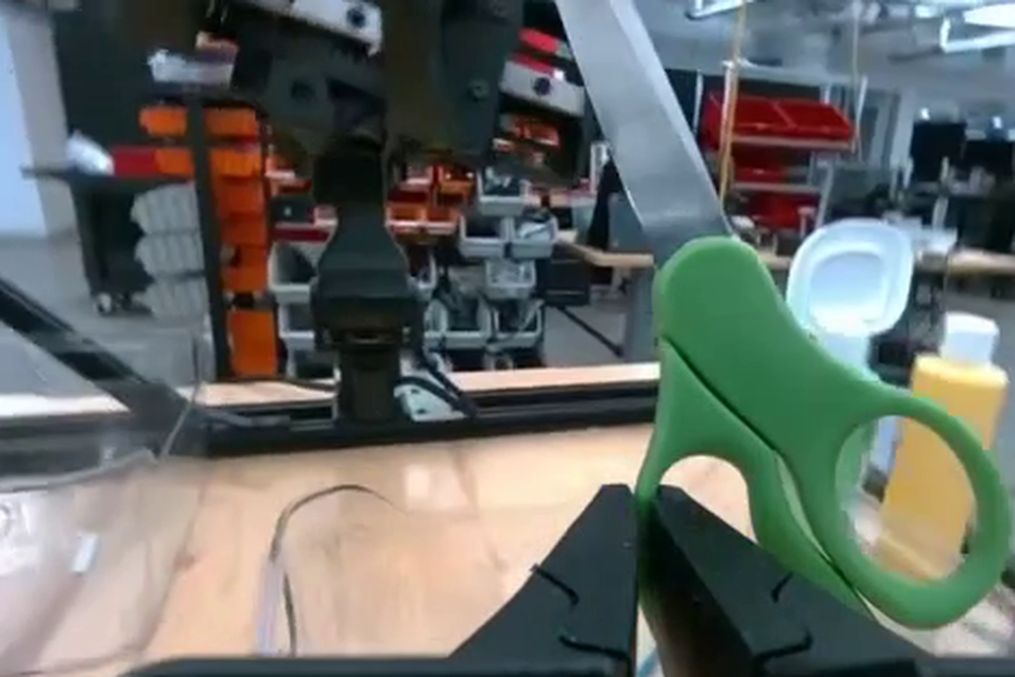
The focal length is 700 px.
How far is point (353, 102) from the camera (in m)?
0.233
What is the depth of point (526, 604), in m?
0.067
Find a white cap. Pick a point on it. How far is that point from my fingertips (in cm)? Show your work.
Where the fingertips would meet: at (638, 511), depth ≈ 10.9 cm
White cap: at (968, 332), depth ≈ 40.1 cm
Ahead = object depth - fingertip depth = 40.1 - 10.9 = 29.2 cm
Right of the fingertips ≈ 21.9 cm
Down from the fingertips ≈ -5.3 cm
Total distance = √(ahead² + right² + down²) = √(29.2² + 21.9² + (-5.3)²) = 36.9 cm
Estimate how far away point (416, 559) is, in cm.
44.5
